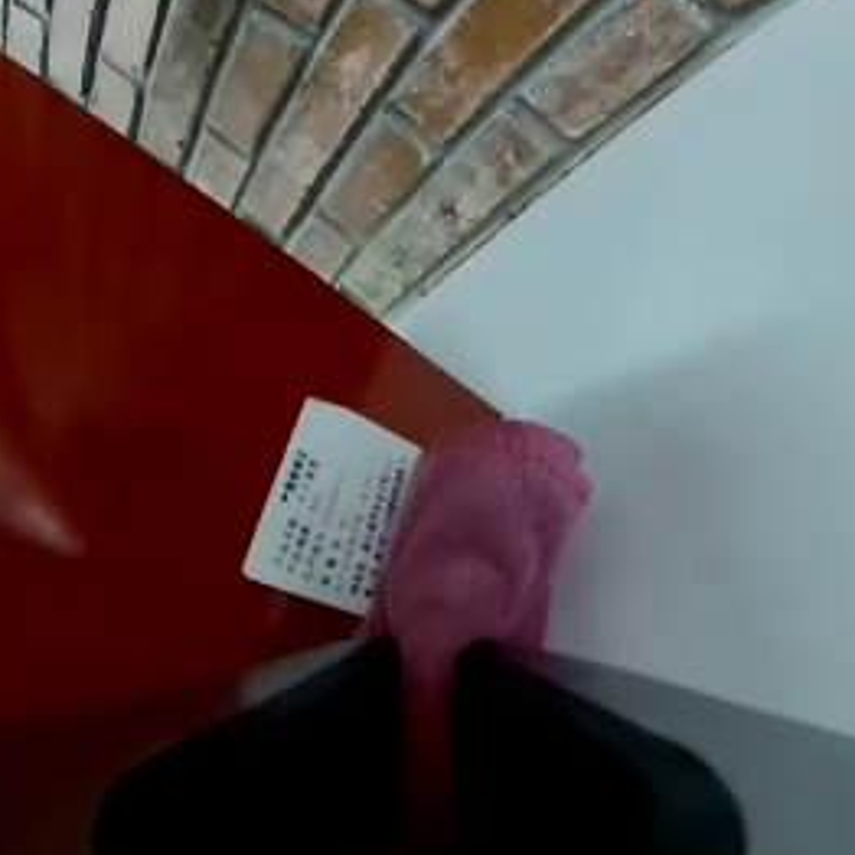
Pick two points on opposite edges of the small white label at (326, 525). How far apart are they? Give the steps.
Actual size ~ 5.1 cm
Edge pixels: (300, 598), (366, 417)
Apparent size = sqrt((366 - 300)**2 + (598 - 417)**2) = 193 px
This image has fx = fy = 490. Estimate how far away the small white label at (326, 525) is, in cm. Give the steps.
Distance = focal length * actual size / apparent size = 490 * 5.1 / 193 = 12.9 cm
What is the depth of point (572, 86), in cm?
26.9
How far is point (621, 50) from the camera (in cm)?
24.3
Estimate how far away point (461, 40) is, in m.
0.265
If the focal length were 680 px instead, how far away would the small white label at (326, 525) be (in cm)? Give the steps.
Distance = focal length * actual size / apparent size = 680 * 5.1 / 193 = 18.0 cm
